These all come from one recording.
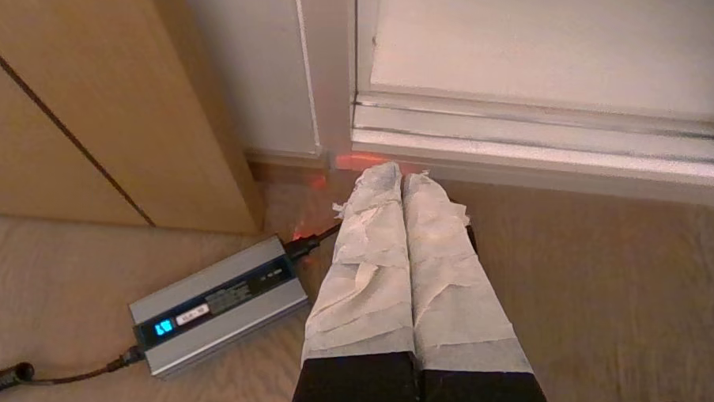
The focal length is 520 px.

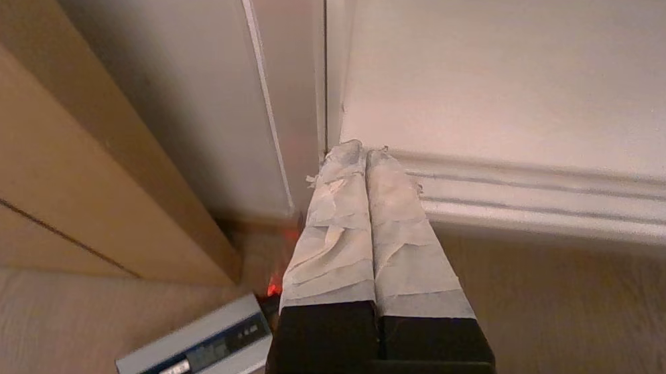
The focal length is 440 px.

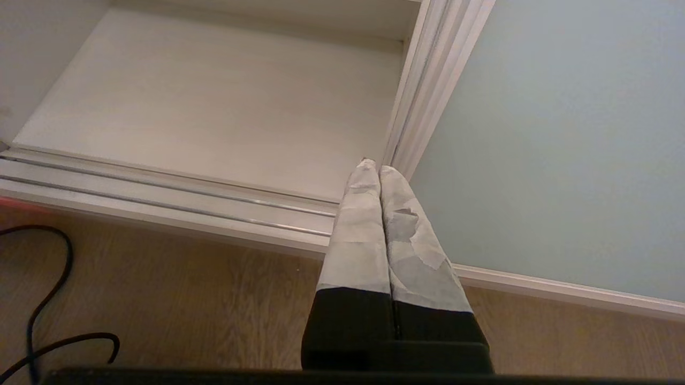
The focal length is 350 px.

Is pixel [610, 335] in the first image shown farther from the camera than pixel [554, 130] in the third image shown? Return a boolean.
true

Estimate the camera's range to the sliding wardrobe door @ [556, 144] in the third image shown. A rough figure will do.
316 millimeters

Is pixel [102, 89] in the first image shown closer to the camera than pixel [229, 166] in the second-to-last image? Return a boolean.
true

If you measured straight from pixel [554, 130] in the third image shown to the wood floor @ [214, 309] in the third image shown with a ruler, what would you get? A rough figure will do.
637 millimeters

